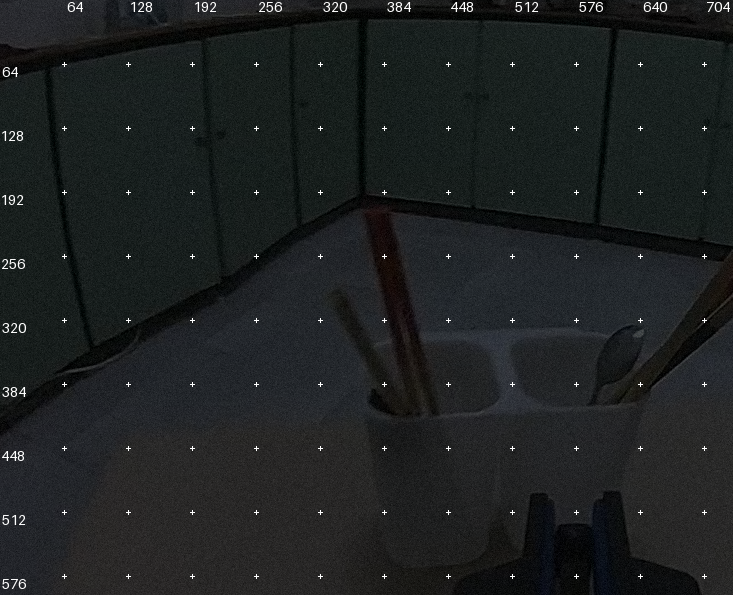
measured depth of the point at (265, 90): 2.038 m.
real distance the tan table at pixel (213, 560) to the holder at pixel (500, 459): 0.197 m.
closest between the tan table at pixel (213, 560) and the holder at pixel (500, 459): The holder.
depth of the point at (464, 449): 0.339 m.
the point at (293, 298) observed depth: 1.978 m.
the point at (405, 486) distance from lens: 0.355 m.
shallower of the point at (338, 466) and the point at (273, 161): The point at (338, 466).
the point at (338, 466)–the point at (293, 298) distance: 1.513 m.
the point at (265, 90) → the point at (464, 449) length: 1.876 m.
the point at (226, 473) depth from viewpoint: 0.483 m.
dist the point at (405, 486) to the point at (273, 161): 1.902 m.
